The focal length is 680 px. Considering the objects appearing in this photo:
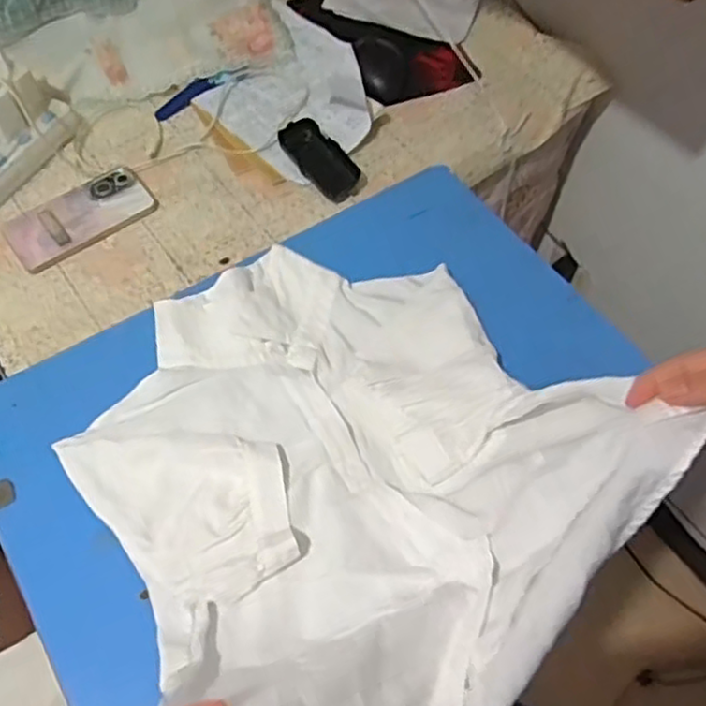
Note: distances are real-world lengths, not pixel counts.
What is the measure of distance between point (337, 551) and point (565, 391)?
23.0 cm

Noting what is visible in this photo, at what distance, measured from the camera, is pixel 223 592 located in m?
0.54

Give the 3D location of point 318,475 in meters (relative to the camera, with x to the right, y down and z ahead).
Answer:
(-0.031, 0.110, 0.610)

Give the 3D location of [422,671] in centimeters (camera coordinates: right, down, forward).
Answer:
(4.8, 22.0, 47.3)

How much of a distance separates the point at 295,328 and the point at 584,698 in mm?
1034

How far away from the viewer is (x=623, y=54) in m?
0.92

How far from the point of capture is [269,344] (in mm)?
686

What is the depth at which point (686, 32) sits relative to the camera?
32.13 inches

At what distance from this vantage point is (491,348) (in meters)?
0.69

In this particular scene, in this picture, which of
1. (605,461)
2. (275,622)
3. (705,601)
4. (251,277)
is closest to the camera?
(605,461)

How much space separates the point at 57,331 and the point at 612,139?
81.5 centimetres

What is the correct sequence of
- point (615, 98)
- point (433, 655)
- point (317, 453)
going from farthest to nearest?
1. point (615, 98)
2. point (317, 453)
3. point (433, 655)

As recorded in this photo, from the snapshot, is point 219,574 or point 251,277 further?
point 251,277

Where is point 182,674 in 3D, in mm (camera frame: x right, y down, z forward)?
(-122, 230, 480)

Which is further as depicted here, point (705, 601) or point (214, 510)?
point (705, 601)

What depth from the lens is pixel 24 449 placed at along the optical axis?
636mm

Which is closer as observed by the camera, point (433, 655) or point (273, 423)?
point (433, 655)

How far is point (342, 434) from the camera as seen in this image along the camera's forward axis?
0.64 metres

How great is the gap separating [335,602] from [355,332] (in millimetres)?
266

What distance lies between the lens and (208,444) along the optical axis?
61.0cm

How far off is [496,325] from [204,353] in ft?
0.97

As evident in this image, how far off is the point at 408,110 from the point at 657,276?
0.49m

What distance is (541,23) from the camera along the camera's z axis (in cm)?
99.3
